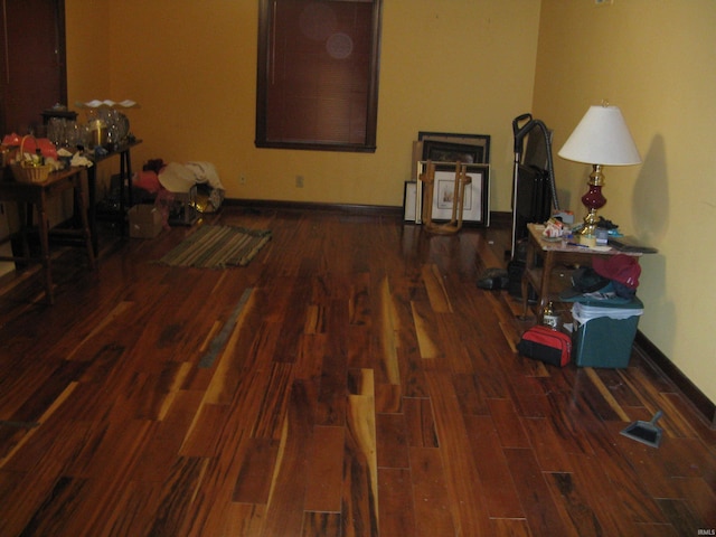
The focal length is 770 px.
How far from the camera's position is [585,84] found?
5617 mm

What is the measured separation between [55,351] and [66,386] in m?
0.43

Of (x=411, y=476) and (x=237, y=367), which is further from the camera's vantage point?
(x=237, y=367)

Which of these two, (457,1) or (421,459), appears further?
(457,1)

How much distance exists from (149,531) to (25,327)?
2063mm

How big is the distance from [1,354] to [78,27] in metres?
3.68

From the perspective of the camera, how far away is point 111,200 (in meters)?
6.60

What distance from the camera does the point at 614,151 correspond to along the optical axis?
3908mm

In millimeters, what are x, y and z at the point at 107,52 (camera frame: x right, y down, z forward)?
(-2355, -2039, 7215)

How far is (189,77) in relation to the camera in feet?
24.0

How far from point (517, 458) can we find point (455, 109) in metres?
4.93

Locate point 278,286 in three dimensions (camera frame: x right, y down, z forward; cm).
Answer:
(-53, 12, 507)

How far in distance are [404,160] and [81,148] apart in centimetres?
320

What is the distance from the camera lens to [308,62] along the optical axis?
7.23 metres

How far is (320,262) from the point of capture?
18.9ft

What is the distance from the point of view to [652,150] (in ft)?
13.9

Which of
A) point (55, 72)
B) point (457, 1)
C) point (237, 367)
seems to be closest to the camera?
point (237, 367)

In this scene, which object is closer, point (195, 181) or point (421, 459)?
point (421, 459)

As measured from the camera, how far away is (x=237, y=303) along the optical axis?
4680mm

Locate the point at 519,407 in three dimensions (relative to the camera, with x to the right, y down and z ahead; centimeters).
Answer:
(73, 63, 345)

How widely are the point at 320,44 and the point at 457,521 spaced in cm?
553

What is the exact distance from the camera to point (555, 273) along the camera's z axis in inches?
186

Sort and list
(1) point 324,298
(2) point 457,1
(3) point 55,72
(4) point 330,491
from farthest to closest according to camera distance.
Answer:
(2) point 457,1 > (3) point 55,72 > (1) point 324,298 > (4) point 330,491
